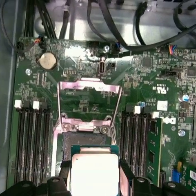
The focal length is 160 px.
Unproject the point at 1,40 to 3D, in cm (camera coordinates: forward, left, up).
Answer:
(15.8, 9.9, 5.9)

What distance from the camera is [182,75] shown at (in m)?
0.213

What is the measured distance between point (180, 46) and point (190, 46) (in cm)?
1.4

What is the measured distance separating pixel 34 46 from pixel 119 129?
14.7 centimetres

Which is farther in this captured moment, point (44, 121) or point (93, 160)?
point (44, 121)

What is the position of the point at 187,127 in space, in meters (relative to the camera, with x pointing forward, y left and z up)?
(0.210, -0.112, -0.038)

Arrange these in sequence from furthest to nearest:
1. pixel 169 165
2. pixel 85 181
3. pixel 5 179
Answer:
pixel 169 165, pixel 5 179, pixel 85 181

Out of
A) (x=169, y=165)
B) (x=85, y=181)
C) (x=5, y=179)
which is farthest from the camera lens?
(x=169, y=165)

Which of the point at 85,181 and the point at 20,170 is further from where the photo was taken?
the point at 20,170

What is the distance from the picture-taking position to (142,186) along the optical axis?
101 millimetres

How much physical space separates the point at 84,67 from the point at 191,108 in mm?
143

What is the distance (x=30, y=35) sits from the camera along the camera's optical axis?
20.9 centimetres

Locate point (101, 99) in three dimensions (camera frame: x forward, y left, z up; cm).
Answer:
(20.1, -0.4, -0.2)

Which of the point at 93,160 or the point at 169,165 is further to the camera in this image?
the point at 169,165

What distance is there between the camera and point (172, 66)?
21.2 centimetres

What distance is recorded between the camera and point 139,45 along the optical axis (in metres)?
0.216

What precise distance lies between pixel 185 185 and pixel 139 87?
120mm

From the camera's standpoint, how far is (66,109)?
0.645 ft

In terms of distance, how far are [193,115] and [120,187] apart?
0.135 meters

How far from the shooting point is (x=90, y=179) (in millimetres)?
143

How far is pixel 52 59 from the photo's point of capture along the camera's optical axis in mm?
191

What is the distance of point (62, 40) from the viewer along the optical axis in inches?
7.87

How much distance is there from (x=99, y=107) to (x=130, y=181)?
0.334 ft
